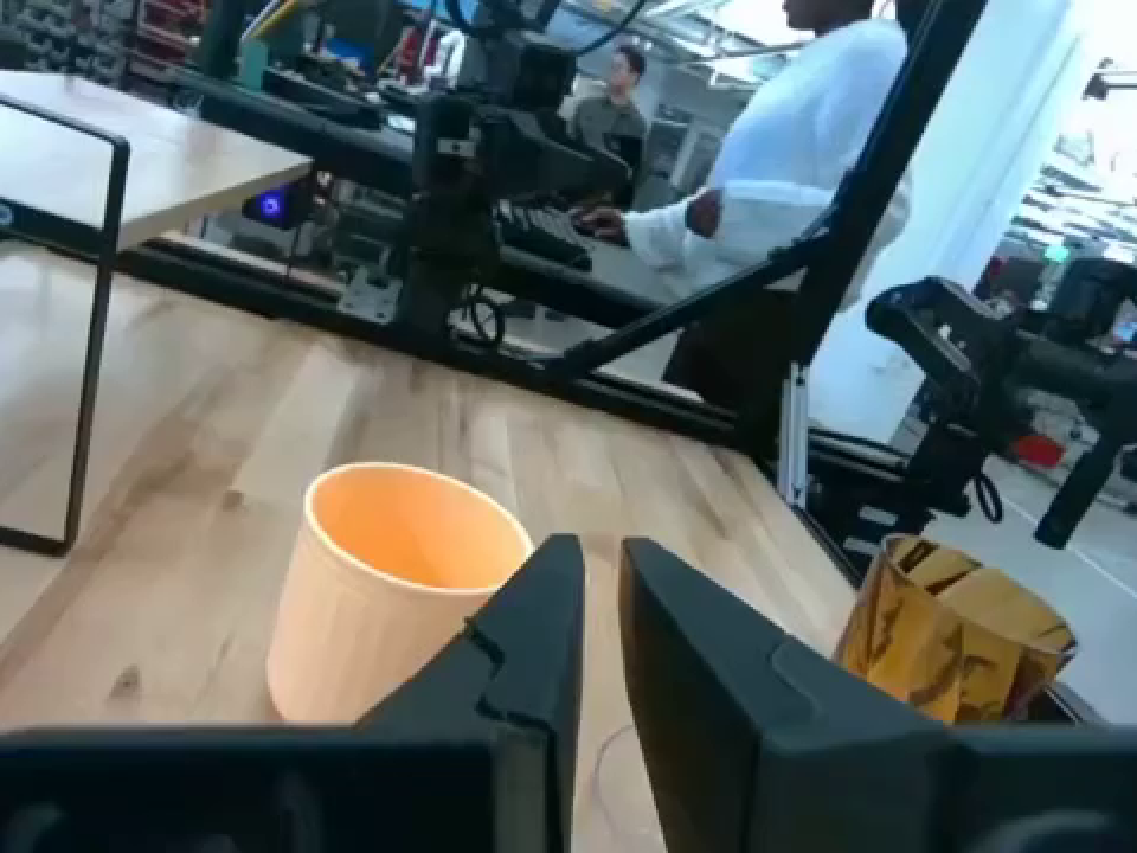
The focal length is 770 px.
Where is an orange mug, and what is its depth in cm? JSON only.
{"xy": [389, 619], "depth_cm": 24.7}
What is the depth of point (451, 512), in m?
0.301
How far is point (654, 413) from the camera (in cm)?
67.7
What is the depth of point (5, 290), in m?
0.425
